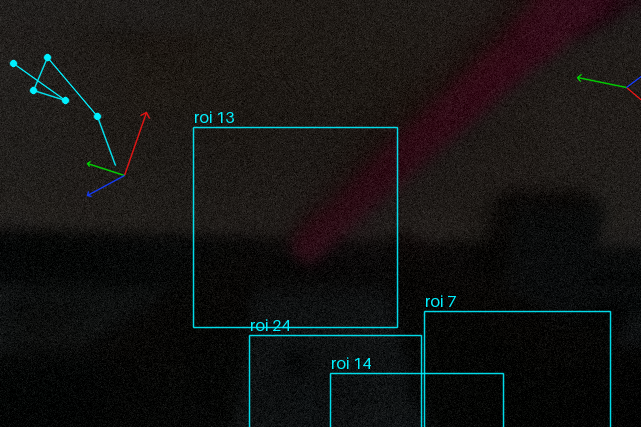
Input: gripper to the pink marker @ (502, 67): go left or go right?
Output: The answer is right.
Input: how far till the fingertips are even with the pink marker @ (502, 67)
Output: 14 millimetres along the approach axis.
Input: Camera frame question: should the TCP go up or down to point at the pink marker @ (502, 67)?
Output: Up, toward the pink marker @ (502, 67).
